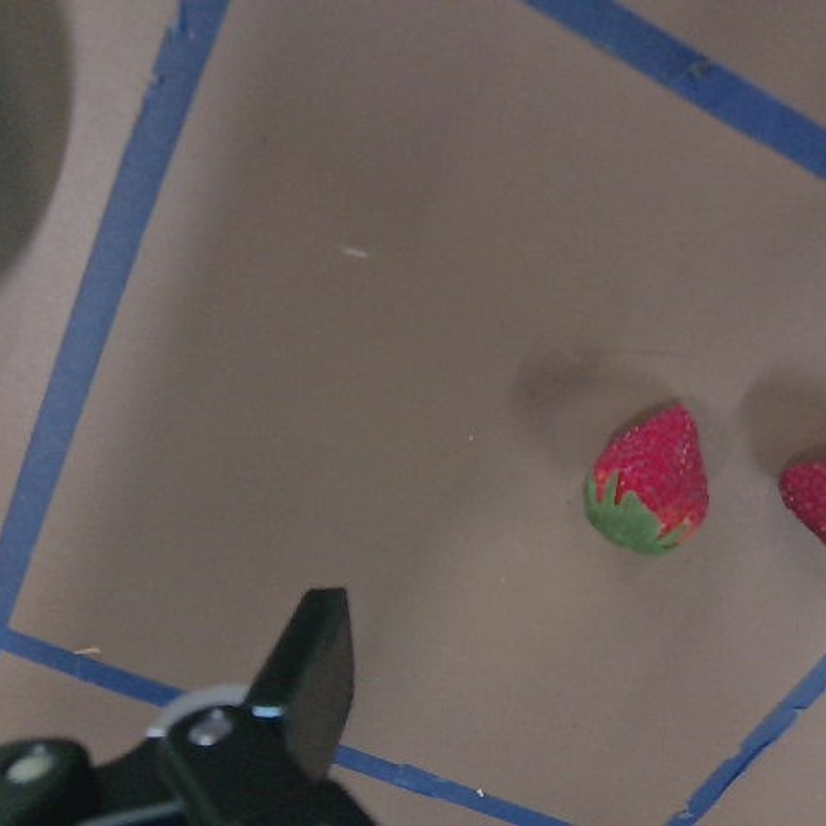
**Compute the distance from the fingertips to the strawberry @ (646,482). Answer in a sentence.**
The distance from the fingertips to the strawberry @ (646,482) is 4.4 centimeters.

